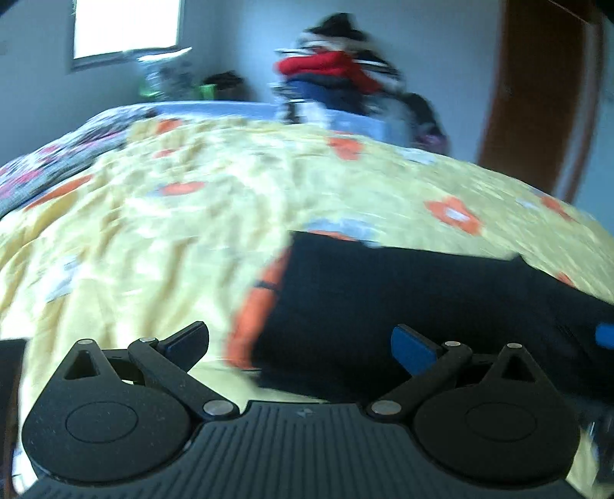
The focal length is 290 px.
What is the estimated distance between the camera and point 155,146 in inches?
21.52

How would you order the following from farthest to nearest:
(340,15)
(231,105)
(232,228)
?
(340,15) > (231,105) > (232,228)

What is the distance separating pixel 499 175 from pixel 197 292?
79.7 centimetres

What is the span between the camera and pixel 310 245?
0.269 m

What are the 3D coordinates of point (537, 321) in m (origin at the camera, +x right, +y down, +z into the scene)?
(0.244, 0.067, 0.219)

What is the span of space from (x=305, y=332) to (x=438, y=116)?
8.198ft

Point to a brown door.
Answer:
(537, 96)

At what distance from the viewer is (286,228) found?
1.078 ft

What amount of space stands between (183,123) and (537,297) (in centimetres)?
86.8

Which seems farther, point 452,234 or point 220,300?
point 452,234

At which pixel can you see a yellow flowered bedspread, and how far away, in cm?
(215, 214), 33.8 cm

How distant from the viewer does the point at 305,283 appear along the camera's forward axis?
0.811 feet

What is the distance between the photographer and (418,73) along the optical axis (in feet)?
6.202

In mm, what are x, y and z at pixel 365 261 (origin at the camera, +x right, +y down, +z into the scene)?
(58, 4, 264)

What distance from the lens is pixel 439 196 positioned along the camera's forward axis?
449 mm

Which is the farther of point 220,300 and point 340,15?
point 340,15

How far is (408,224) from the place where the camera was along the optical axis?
36.4 centimetres

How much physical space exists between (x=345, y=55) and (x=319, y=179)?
1580mm

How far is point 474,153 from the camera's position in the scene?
2.086 m
